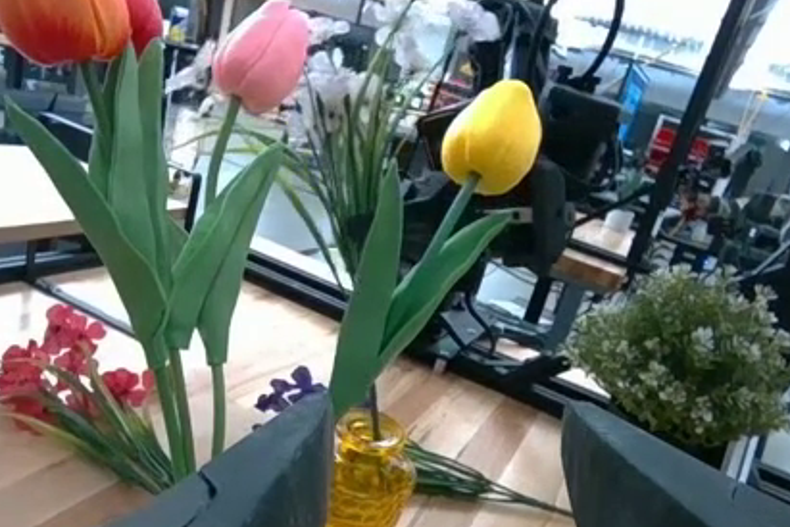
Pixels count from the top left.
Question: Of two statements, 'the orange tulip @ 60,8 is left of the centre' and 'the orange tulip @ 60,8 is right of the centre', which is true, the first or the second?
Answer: the first

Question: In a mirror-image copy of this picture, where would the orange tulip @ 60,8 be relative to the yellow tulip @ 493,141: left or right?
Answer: right

